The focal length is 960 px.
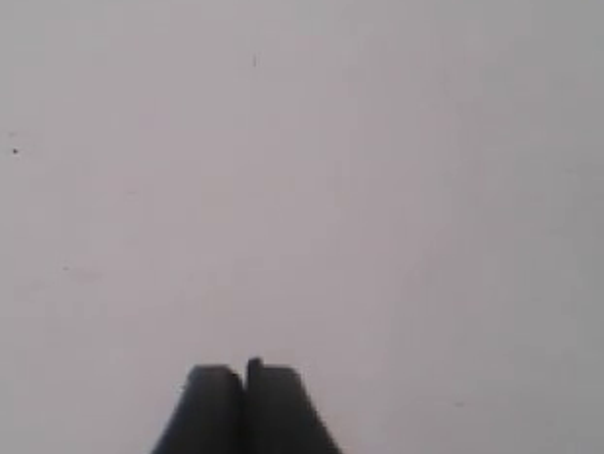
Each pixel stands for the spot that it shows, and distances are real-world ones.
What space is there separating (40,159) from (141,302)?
0.223ft

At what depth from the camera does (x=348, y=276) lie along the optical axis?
0.28m

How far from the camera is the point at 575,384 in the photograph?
0.26 metres

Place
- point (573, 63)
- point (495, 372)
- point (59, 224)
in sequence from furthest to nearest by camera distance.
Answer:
point (573, 63) > point (59, 224) > point (495, 372)

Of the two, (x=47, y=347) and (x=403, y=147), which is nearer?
(x=47, y=347)

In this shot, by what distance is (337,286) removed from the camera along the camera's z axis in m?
0.27

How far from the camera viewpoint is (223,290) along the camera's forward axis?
272 millimetres

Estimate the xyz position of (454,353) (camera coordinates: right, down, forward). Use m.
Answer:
(0.040, 0.033, 0.261)

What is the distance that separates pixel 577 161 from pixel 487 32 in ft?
0.22

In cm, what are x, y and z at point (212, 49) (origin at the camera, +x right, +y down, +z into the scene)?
(-3.2, -6.4, 34.1)

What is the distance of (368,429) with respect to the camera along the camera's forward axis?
0.25m

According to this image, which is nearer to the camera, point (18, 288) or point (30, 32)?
point (18, 288)

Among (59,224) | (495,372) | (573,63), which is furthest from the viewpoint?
(573,63)

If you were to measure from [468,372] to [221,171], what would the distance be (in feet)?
0.32

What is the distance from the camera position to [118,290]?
271 mm

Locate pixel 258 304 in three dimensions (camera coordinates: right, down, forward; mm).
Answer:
(-12, 21, 269)

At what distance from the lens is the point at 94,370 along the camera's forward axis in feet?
0.83

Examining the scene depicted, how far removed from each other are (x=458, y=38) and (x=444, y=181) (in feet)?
0.23

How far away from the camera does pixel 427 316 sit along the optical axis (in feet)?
0.88

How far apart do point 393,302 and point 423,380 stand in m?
0.03

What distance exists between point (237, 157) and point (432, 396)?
0.10 metres

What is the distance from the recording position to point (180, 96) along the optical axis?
1.064ft
